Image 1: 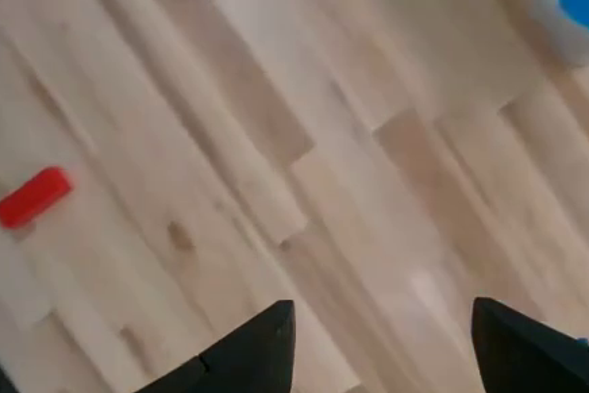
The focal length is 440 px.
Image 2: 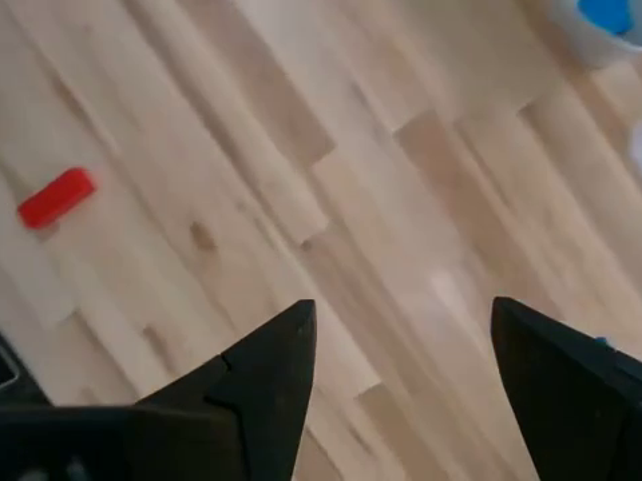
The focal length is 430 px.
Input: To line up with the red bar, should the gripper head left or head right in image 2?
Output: Left.
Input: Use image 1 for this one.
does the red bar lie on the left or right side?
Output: Left.
